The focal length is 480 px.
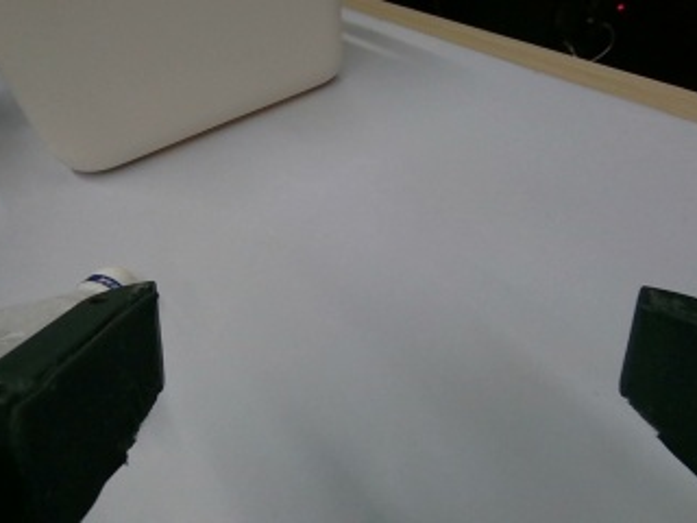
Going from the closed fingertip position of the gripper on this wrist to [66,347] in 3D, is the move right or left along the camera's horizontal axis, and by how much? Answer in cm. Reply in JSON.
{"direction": "left", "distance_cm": 4.8}

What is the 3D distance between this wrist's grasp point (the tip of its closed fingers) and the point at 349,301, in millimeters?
126

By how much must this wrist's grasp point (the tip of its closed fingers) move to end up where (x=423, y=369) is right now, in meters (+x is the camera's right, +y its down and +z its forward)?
(0.025, 0.041, 0.094)

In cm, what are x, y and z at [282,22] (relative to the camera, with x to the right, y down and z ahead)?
(-4.8, -17.3, 34.2)

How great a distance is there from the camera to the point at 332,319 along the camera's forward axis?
230 millimetres

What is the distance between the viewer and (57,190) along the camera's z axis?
12.79 inches

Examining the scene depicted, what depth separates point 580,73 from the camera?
0.393 metres

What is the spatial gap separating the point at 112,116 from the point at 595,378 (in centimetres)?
31.5

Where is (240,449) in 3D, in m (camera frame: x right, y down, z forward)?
(-0.043, 0.075, 0.187)

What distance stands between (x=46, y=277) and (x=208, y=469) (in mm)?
159

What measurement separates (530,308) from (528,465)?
3.01 inches

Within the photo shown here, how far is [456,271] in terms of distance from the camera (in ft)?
0.808

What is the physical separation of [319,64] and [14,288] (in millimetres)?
269

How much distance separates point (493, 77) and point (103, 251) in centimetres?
32.8

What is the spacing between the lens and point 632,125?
0.331 m

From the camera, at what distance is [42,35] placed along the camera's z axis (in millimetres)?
259

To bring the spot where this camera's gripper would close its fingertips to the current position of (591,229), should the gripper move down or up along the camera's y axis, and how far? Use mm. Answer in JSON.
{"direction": "up", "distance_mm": 24}

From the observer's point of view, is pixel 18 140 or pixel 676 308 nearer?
pixel 676 308

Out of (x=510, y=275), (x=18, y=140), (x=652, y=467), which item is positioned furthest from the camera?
(x=18, y=140)

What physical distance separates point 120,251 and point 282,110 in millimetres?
178

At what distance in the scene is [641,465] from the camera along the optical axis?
17.1 cm

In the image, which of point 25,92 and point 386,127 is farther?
point 386,127

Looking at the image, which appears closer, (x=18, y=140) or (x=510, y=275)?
(x=510, y=275)

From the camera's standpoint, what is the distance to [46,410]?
0.196ft

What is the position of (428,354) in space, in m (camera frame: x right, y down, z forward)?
(0.035, 0.041, 0.212)

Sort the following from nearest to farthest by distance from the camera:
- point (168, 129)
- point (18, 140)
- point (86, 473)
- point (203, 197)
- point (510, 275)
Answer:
point (86, 473) → point (510, 275) → point (203, 197) → point (168, 129) → point (18, 140)

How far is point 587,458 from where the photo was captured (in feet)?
0.572
